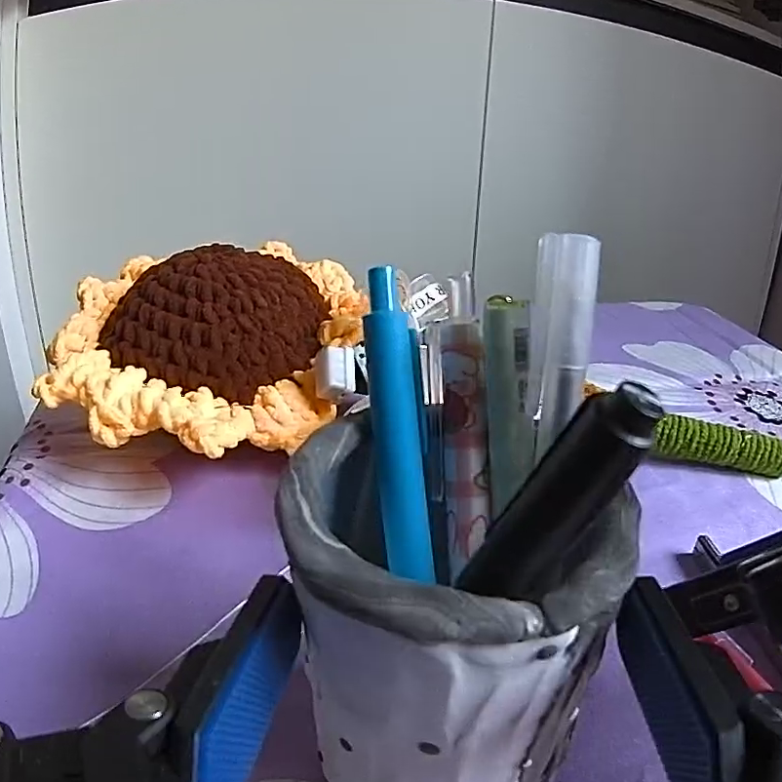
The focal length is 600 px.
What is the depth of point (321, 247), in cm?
62.0
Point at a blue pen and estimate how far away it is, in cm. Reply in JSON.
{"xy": [400, 442], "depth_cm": 12.0}
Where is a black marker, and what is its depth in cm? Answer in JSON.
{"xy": [552, 488], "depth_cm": 8.8}
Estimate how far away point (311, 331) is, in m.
0.30
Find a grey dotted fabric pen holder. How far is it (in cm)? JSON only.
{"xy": [464, 676], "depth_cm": 8.7}
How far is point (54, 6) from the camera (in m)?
0.38
